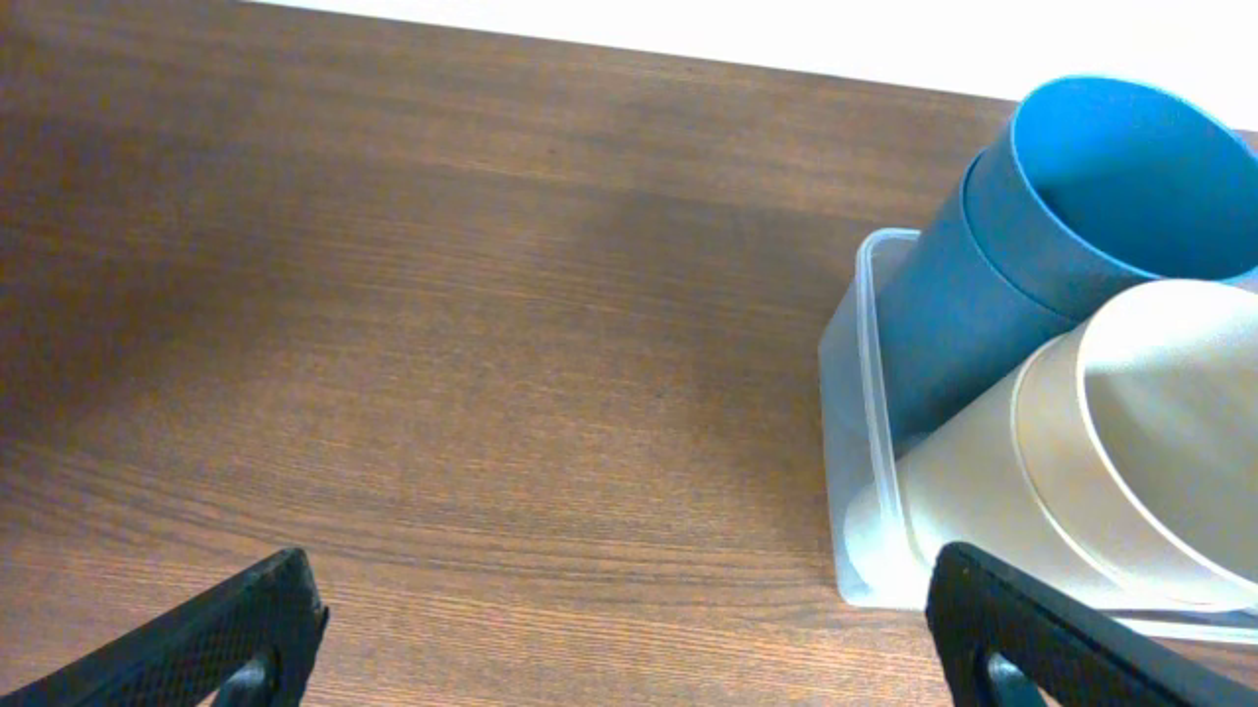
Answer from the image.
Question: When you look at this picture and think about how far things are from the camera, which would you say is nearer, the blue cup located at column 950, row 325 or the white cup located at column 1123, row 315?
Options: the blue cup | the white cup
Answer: the white cup

